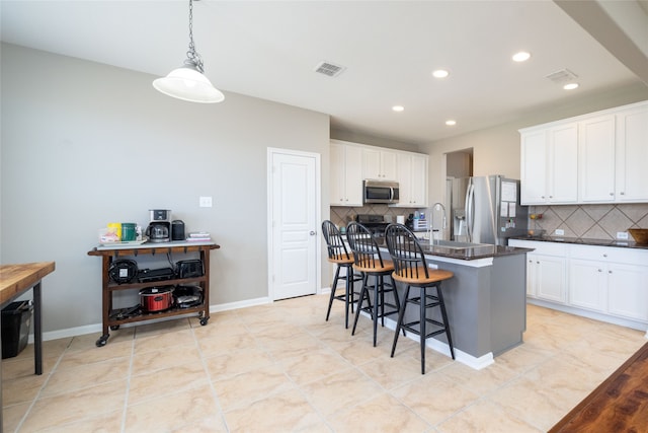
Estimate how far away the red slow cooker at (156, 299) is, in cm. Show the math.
Endpoints: (140, 299), (173, 299)
Physical size ≈ 33.6 cm
Size in the image = 173 − 140 = 33 px
Focal length ≈ 290 px
Depth = focal length × physical size / size in the image = 290 × 33.6 / 33 = 295.3 cm
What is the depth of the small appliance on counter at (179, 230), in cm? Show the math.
Endpoints: (178, 219), (178, 240)
Physical size ≈ 23.4 cm
Size in the image = 240 − 219 = 21 px
Depth = focal length × physical size / size in the image = 290 × 23.4 / 21 = 323.1 cm
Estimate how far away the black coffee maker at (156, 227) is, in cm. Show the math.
Endpoints: (158, 208), (158, 242)
Physical size ≈ 35.5 cm
Size in the image = 242 − 208 = 34 px
Depth = focal length × physical size / size in the image = 290 × 35.5 / 34 = 302.8 cm
